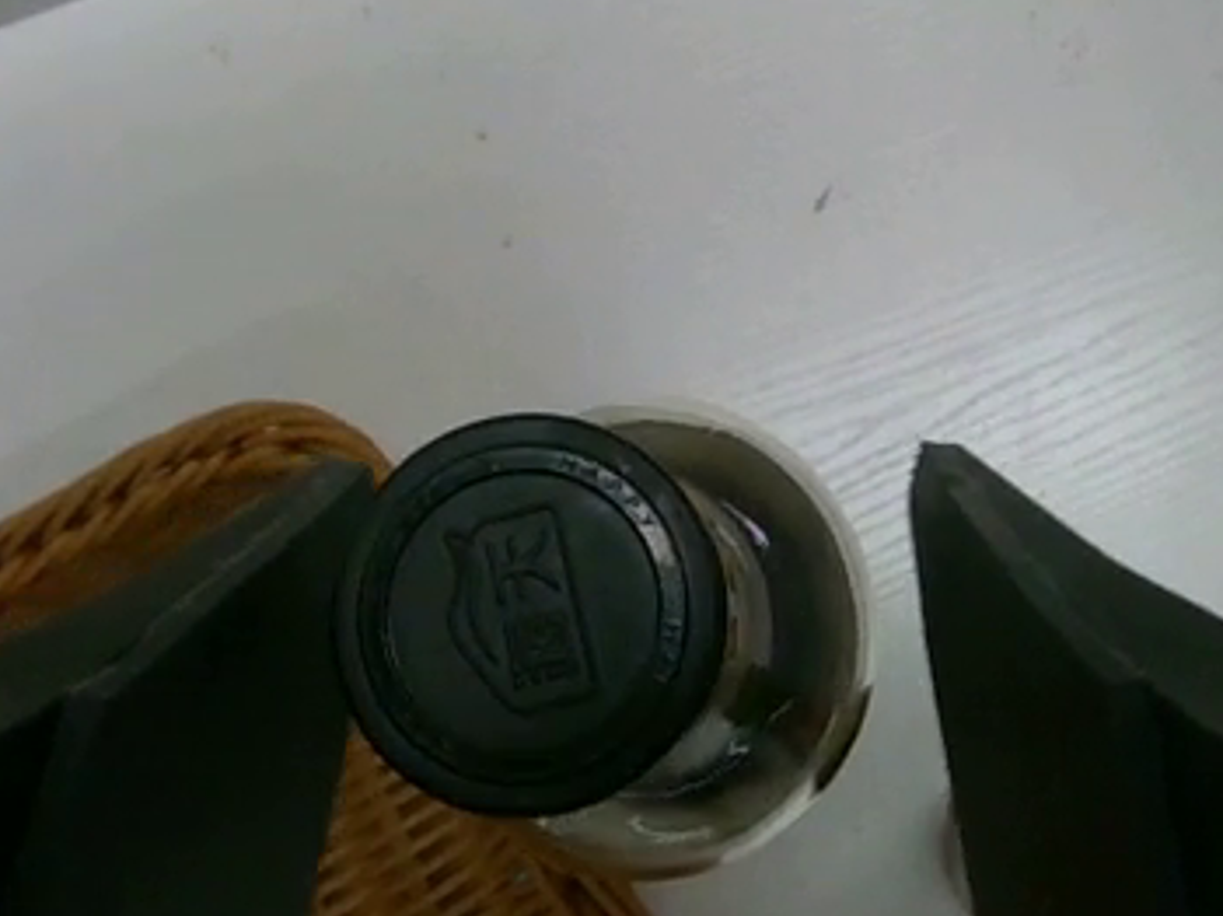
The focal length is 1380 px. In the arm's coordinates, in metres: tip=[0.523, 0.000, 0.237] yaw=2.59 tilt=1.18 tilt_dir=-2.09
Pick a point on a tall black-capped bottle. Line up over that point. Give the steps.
Tall black-capped bottle: pixel (536, 610)
Where the gripper would land: (641, 484)
Offset right in the picture ≈ -0.004 m
Offset up in the picture ≈ -0.017 m
Picture right, in the arm's axes = (cos(yaw), sin(yaw)) = (cos(2.59), sin(2.59)) = (-0.852, 0.524)
Picture up, in the arm's axes = (-sin(yaw), cos(yaw)) = (-0.524, -0.852)
Move = offset right × picture right + offset up × picture up = -0.004 × (-0.852, 0.524) + (-0.017) × (-0.524, -0.852) = (0.012, 0.012) m
New position = tip + move = (0.523, 0.000) + (0.012, 0.012) = (0.535, 0.012) m
Distance to move = √(0.012² + 0.012²) = 0.017 m
Lined up before moving (within 0.02 m)? 0.017 < 0.02, so yes
